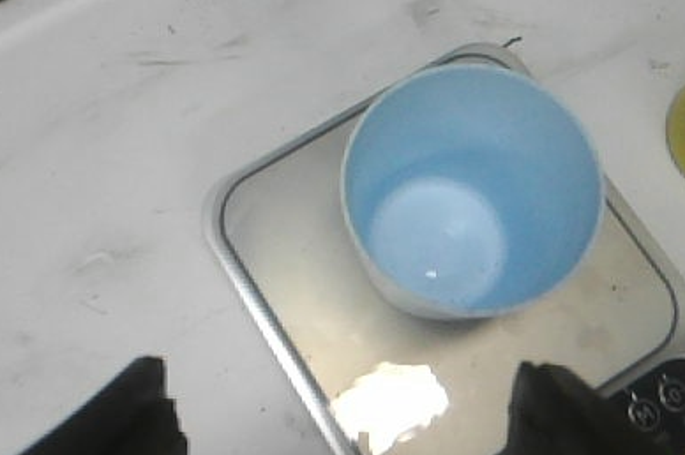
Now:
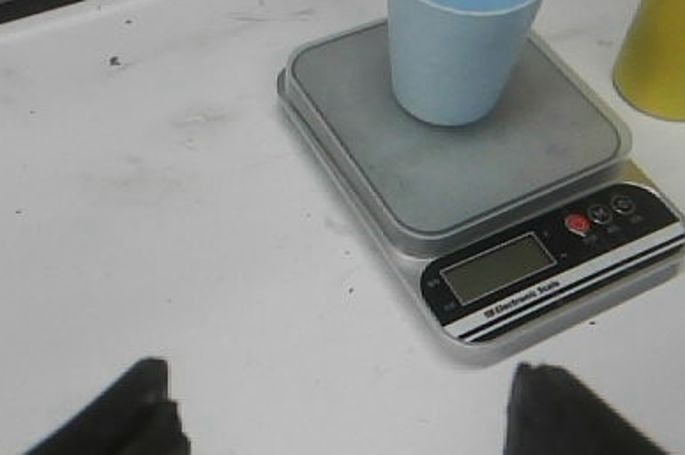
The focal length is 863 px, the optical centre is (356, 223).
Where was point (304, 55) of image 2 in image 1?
[238, 189]
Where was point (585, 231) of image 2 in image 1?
hidden
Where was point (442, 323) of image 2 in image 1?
out of view
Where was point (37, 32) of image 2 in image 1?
out of view
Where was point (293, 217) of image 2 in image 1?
[243, 418]
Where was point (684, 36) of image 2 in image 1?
out of view
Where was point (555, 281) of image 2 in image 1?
out of view
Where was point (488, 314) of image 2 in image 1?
out of view
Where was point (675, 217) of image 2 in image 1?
out of view
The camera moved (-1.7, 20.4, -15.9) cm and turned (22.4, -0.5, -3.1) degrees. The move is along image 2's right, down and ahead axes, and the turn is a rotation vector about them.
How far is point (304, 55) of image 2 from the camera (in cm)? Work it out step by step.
Same point in image 1: (238, 189)
Lens distortion: small
Corrected for the turn = (238, 189) rotated by (-22.4, 0.5, 3.1) degrees = (231, 532)
Shift in y = 532 - 55 = 477 px
Pixels from centre = 532 - 223 = 309 px
Depth = (focal length × move down - pixels from centre × move ahead) / shift = (863 × 20.4 - 309 × (-15.9)) / 477 = (17605.2 - (-4913.1)) / 477 = 22518.3 / 477 = 47.2 cm
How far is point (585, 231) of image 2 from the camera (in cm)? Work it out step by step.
Same point in image 1: hidden, so can't triangulate
Depth by eye ≈ 42.7 cm
